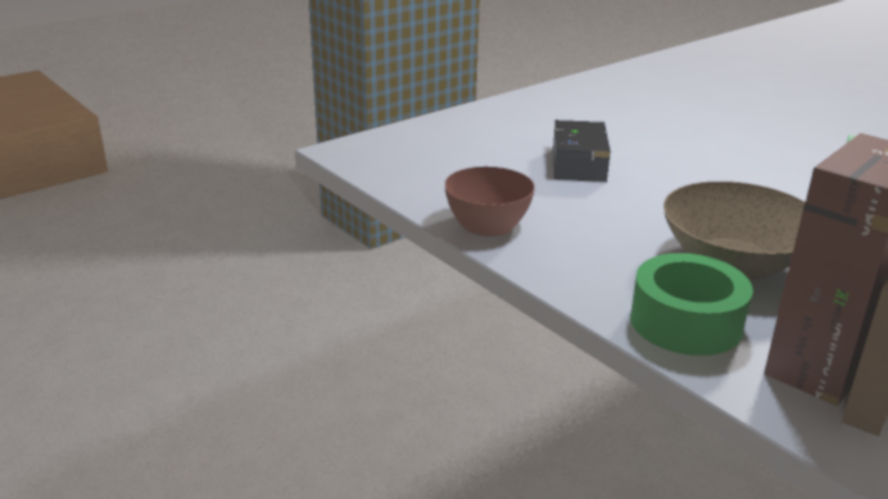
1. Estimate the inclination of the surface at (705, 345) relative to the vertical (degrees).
0 degrees.
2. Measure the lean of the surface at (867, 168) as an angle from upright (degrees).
90 degrees.
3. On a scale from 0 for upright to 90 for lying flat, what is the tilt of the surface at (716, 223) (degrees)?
45 degrees.
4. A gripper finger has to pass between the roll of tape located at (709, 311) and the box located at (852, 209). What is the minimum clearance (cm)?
4 centimetres.
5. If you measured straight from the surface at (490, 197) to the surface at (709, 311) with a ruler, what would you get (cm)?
35 centimetres.
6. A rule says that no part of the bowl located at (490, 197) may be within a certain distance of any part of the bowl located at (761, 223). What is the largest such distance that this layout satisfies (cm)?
14 centimetres.
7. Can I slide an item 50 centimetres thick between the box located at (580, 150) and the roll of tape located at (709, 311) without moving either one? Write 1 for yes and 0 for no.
0
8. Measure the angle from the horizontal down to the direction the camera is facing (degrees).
29 degrees.
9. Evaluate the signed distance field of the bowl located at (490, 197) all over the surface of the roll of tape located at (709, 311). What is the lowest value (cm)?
17 centimetres.
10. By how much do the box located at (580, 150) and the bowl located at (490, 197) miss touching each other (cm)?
10 centimetres.
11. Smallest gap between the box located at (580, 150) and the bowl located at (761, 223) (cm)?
14 centimetres.
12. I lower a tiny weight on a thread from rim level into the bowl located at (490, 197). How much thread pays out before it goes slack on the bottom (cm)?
5 centimetres.
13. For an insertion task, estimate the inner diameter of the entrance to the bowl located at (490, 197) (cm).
10 centimetres.
